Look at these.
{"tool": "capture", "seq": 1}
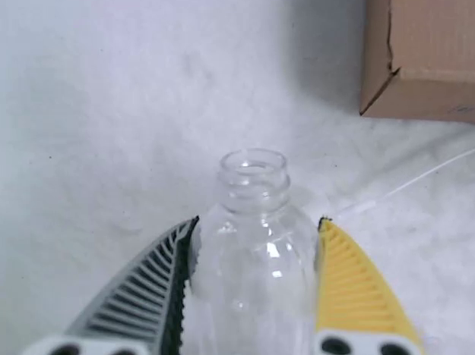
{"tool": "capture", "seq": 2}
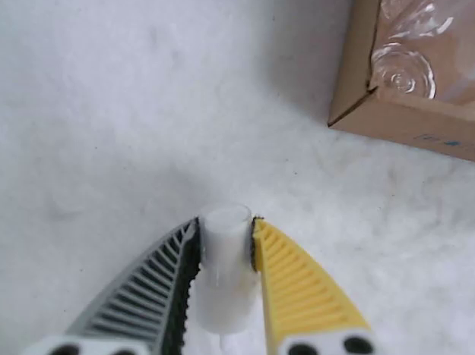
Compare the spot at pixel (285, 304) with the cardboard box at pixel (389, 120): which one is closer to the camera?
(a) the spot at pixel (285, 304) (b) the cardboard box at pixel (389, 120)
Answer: a
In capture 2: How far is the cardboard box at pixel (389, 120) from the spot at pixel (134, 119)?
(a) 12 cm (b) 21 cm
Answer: a
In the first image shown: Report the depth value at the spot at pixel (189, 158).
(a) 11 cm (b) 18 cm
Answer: b
